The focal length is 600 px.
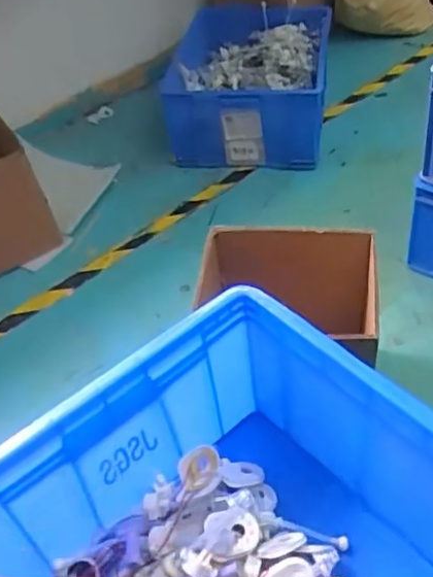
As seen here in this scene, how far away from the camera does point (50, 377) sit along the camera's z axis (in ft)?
4.239

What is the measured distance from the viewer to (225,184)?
1548 mm

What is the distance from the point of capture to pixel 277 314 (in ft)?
2.095

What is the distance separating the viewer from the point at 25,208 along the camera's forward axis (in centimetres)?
134.5

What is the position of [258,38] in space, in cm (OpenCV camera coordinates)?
(12.7, -75.8, 179.4)

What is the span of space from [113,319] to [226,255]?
41.8 cm

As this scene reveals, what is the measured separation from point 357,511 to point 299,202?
917 mm

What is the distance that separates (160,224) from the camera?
1.459 meters

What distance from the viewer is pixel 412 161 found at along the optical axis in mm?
1556

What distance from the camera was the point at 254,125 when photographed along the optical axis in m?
1.528

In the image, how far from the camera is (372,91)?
1.876 m

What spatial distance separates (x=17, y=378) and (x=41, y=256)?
0.281 meters

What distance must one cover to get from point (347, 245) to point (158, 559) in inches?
21.67

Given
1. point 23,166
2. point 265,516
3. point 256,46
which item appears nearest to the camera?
point 265,516

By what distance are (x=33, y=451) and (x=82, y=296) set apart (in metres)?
0.777

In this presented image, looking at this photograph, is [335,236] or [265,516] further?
[335,236]

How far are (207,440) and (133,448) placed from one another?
11.6 cm

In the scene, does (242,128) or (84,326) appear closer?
(84,326)

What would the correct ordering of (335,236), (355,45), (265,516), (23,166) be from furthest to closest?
1. (355,45)
2. (23,166)
3. (335,236)
4. (265,516)

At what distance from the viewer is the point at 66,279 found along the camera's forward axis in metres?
1.359

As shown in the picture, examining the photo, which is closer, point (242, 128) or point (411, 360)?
point (411, 360)

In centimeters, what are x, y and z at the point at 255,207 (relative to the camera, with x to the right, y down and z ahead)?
(10.0, -20.8, 153.0)

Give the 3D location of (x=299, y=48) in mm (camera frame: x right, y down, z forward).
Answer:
(242, -700, 1723)
